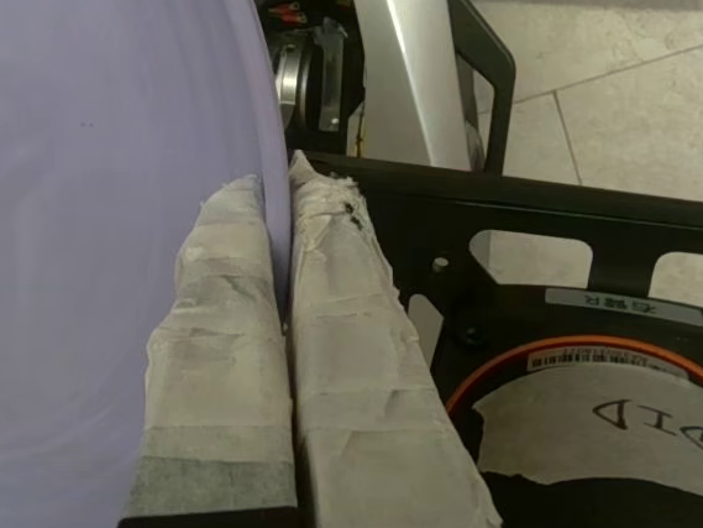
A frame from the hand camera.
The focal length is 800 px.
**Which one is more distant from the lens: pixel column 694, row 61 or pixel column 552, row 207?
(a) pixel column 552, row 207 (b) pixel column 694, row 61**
(b)

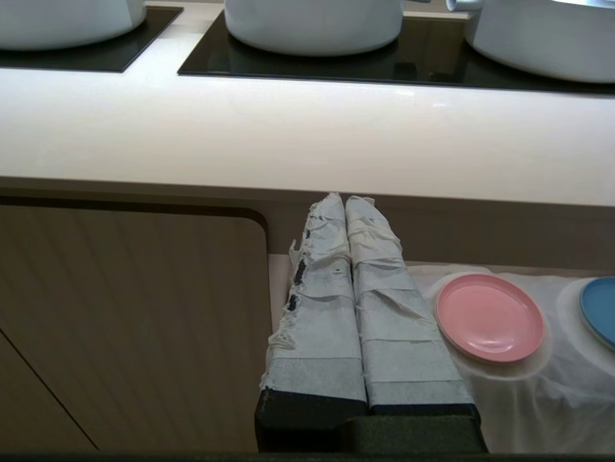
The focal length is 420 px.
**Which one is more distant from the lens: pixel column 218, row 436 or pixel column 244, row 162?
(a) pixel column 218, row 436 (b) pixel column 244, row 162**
(a)

